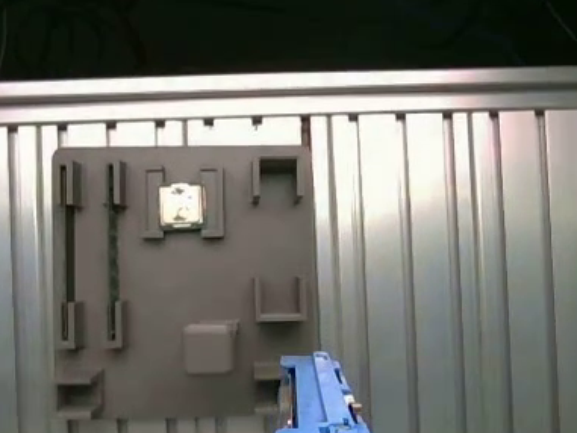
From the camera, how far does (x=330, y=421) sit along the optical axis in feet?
0.510

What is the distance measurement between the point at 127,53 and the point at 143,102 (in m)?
0.909

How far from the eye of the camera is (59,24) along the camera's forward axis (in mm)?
1342

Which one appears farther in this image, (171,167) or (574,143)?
(574,143)

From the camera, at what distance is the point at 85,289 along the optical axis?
467mm

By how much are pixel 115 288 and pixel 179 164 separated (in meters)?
0.110

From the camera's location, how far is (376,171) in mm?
502

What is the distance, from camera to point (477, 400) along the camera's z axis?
487mm

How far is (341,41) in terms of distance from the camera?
136.8 cm

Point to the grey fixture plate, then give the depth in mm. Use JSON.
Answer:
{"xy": [188, 283], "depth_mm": 473}

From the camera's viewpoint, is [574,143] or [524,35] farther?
[524,35]

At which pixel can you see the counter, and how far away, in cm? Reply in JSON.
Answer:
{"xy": [527, 348], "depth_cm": 49.4}

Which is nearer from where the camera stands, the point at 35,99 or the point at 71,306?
the point at 71,306

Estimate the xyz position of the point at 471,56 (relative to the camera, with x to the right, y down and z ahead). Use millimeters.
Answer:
(414, -358, 1385)

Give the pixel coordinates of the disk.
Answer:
(315, 418)

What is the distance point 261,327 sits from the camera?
0.478m

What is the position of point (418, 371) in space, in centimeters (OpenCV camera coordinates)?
(10.8, 12.9, 48.6)

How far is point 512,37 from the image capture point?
4.570 ft

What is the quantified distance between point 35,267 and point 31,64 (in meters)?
0.998

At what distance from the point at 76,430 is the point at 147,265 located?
0.148m
